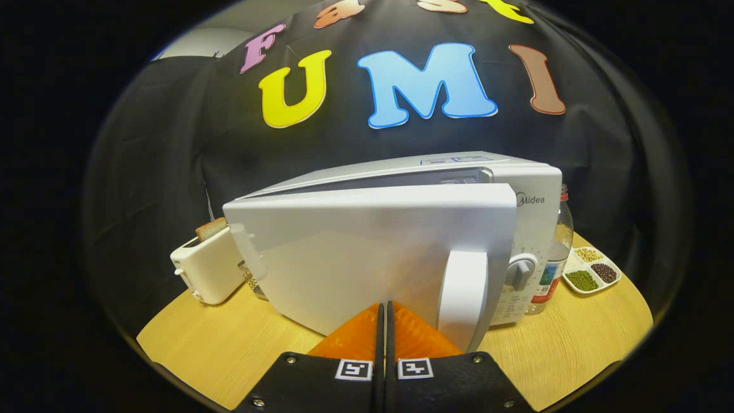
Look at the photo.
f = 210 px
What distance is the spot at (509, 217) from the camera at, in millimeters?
89 mm
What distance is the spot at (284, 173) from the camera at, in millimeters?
669 mm
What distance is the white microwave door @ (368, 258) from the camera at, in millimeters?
137 mm
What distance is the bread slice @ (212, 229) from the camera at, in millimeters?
417 mm
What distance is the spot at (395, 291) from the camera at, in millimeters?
138 mm
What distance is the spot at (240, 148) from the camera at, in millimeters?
682 mm
